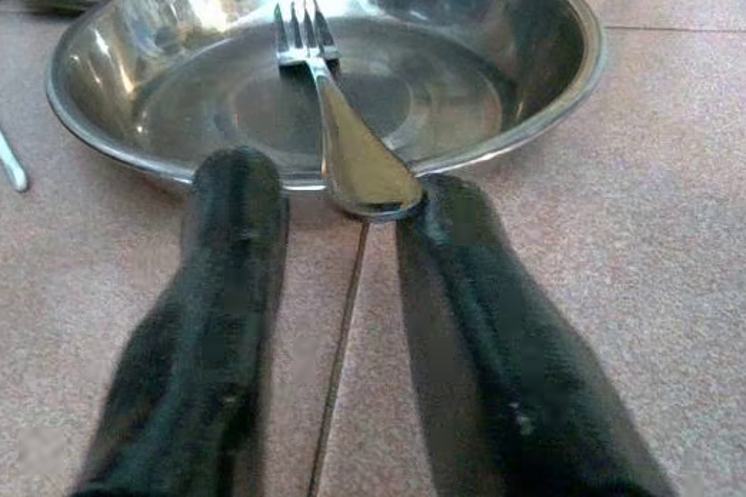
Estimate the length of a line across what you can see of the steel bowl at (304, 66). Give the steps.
Physical size ~ 15.2 cm
Endpoints: (50, 106), (597, 22)
Apparent size = sqrt((597 - 50)**2 + (106 - 22)**2) = 553 px
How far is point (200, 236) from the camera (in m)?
0.080
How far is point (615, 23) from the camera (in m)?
0.230
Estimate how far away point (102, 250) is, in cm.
15.5
